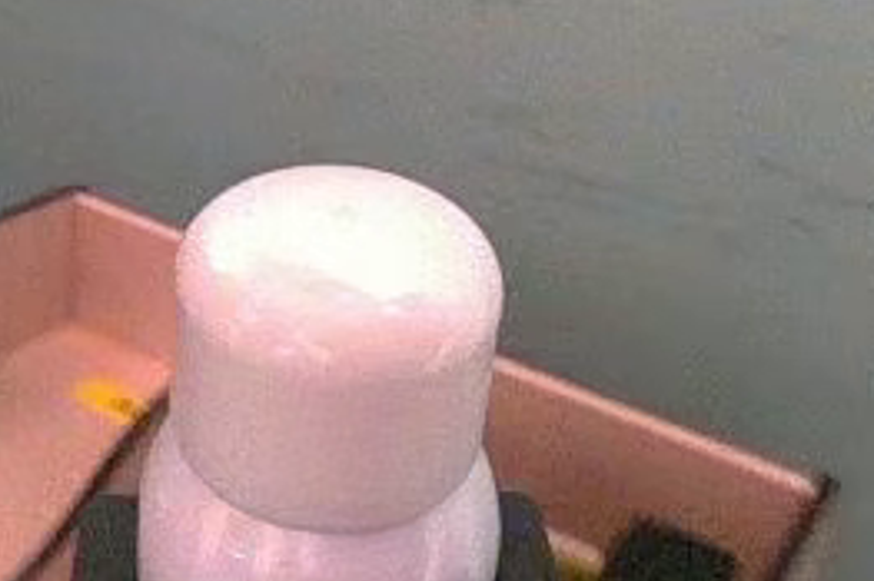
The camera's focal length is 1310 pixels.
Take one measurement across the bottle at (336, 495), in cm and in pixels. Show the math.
True span: about 3.7 cm
Edge pixels: (141, 493), (493, 497)
Span in pixels = sqrt((493 - 141)^2 + (497 - 493)^2) = 352 px
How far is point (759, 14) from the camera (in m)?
0.416
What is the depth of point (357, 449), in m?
0.120
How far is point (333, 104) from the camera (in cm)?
52.1
